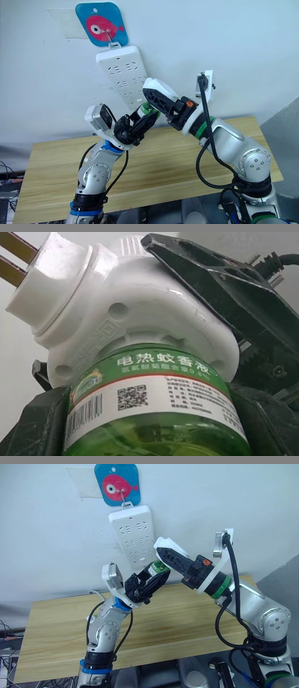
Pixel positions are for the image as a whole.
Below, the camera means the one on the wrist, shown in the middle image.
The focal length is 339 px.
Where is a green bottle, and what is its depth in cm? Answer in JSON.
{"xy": [156, 443], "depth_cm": 6.4}
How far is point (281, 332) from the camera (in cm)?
9.9
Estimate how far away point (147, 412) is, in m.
0.064
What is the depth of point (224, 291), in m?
0.089
